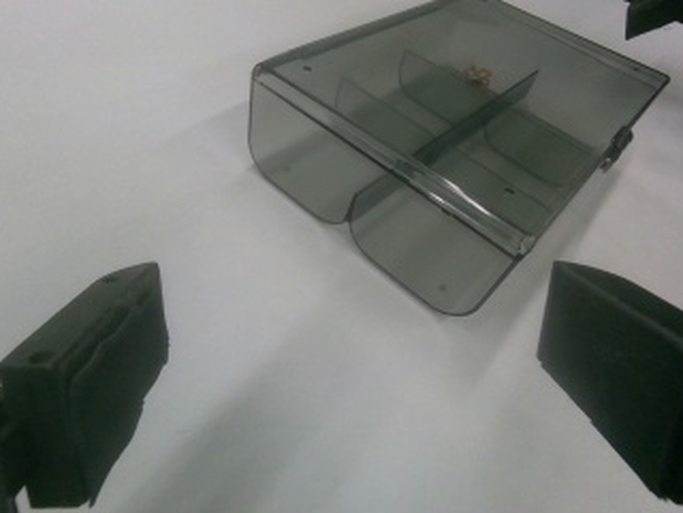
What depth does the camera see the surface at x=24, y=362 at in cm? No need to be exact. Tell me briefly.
Approximately 6cm.
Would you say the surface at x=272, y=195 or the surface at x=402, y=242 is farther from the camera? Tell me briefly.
The surface at x=272, y=195 is further.
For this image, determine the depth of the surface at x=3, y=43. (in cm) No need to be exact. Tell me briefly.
Approximately 23cm.
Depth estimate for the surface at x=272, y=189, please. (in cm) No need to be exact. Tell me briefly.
21cm.
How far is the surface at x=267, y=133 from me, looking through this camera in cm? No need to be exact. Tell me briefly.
I'd say 19cm.
